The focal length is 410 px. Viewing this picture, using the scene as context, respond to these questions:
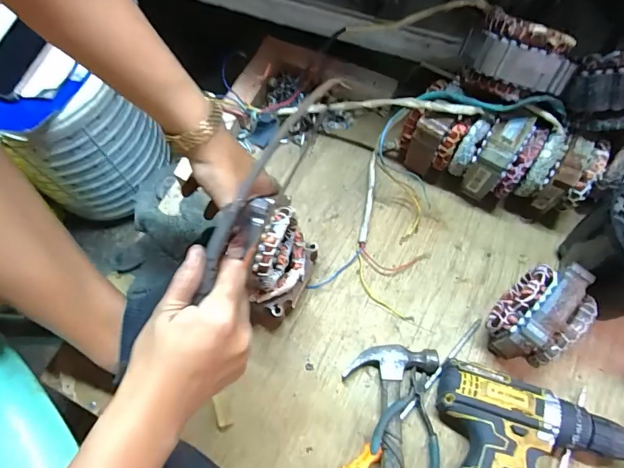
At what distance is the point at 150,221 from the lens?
543mm

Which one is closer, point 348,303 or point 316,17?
point 348,303

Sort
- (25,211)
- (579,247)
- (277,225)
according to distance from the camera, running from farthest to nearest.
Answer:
(579,247)
(277,225)
(25,211)

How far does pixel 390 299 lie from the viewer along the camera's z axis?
52.3 centimetres

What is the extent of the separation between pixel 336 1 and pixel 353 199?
0.962ft

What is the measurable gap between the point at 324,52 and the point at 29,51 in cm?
47.5

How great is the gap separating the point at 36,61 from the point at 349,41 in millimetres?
490

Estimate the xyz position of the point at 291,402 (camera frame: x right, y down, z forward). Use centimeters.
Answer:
(-2.4, 19.8, 48.1)

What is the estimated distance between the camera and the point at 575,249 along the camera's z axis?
51.4 centimetres

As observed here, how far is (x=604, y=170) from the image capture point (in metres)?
0.477

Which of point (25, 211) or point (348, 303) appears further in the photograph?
point (348, 303)

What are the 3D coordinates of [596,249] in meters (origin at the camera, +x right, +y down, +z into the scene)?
(0.344, 0.019, 0.496)

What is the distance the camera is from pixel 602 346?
491 millimetres

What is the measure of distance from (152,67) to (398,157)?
0.407 metres

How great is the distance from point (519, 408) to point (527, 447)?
0.118 ft

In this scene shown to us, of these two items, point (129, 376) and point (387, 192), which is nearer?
point (129, 376)

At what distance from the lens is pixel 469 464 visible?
39.9 cm

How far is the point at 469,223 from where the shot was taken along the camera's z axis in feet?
1.849

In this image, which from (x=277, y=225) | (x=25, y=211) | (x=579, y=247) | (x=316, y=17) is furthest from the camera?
(x=316, y=17)

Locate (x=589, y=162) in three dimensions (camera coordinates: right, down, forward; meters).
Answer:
(0.323, -0.084, 0.478)

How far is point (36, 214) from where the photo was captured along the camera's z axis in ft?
1.083

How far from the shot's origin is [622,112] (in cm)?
44.3

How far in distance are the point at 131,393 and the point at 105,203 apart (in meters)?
0.667
